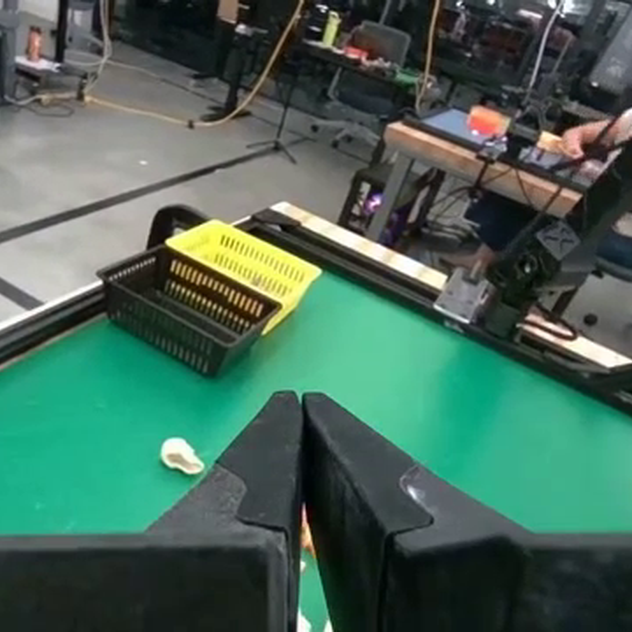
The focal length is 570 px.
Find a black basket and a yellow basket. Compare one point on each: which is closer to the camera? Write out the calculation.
Black basket: at (190, 299), depth ~ 61.7 cm
Yellow basket: at (216, 244), depth ~ 68.7 cm
Comparison: 61.7 < 68.7
Closer to the camera: black basket
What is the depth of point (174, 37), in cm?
473.6
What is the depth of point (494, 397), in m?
0.634
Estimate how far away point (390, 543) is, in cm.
5.7
